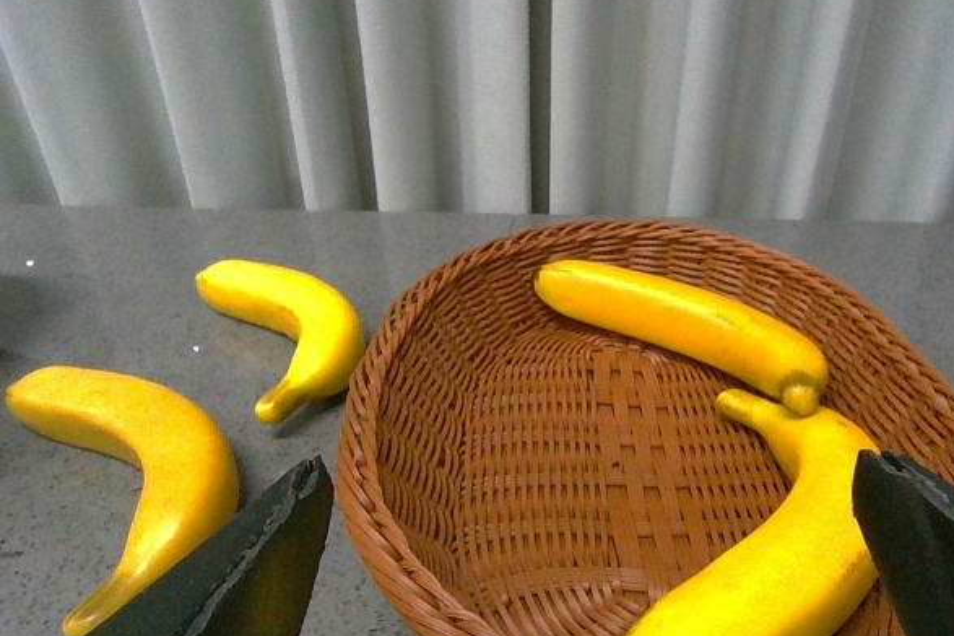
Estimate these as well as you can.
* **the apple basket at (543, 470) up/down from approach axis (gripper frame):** 6 inches down
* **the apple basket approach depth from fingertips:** 6 inches
